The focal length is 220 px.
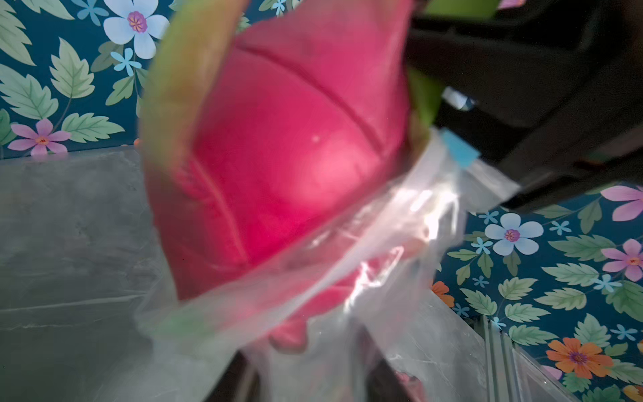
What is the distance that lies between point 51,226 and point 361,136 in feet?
1.256

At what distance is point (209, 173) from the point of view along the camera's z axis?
61 millimetres

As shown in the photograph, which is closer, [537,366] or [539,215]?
[539,215]

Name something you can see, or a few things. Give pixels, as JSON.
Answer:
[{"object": "blue slider", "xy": [459, 149]}, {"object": "clear zip-top bag", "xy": [382, 237]}]

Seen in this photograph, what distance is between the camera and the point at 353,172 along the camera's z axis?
0.200 ft

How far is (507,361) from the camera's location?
0.467m

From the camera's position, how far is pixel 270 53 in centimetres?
6.3

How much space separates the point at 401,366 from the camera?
0.354 m

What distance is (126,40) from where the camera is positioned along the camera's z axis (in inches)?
13.15

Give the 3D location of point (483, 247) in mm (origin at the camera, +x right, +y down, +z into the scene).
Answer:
(388, 96, 504)

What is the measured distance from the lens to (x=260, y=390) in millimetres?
76

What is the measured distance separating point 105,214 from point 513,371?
76.8 centimetres

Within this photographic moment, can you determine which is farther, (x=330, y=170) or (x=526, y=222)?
(x=526, y=222)

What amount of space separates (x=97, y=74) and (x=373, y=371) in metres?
0.484

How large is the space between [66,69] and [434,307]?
28.78 inches

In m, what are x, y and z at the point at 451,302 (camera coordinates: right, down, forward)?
(0.361, 0.240, 0.574)

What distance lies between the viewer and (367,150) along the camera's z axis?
0.205 ft

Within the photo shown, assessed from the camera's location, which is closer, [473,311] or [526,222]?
[526,222]
